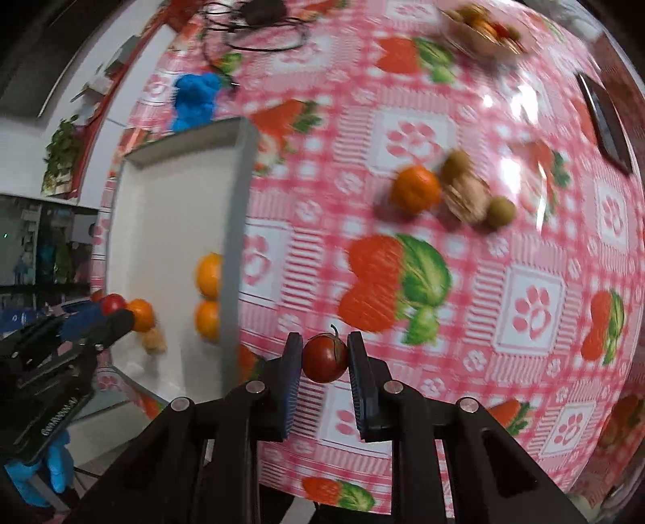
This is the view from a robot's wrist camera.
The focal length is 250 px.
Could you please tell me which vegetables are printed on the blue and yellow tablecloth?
The tablecloth is pink and white.
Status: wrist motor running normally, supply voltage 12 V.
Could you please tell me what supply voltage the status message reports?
12 V
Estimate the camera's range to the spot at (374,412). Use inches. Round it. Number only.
3
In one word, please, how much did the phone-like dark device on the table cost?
Unknown
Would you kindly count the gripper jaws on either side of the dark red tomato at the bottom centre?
There are two gripper jaws beside it.
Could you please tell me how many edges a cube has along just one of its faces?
Each face of a cube is bordered by four edges.
